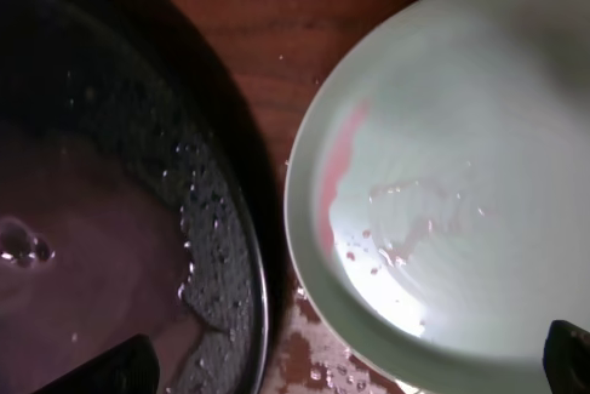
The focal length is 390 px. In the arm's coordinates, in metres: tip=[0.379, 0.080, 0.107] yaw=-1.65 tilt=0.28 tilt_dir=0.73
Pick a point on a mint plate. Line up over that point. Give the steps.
Mint plate: at (525, 182)
Spot straight below the gripper: (384, 234)
Offset right in the picture ≈ 0.065 m
Offset up in the picture ≈ 0.029 m
Picture right, in the arm's axes = (cos(yaw), sin(yaw)) = (cos(-1.65), sin(-1.65)) = (-0.079, -0.997)
Picture up, in the arm's axes = (-sin(yaw), cos(yaw)) = (0.997, -0.079)
Move = offset right × picture right + offset up × picture up = 0.065 × (-0.079, -0.997) + 0.029 × (0.997, -0.079) = (0.024, -0.067) m
Goal = tip + move = (0.379, 0.080) + (0.024, -0.067) = (0.403, 0.013) m
Distance to move = √(0.024² + (-0.067)²) = 0.071 m
Lined up already (within 0.02 m)? 0.071 ≥ 0.02, so no
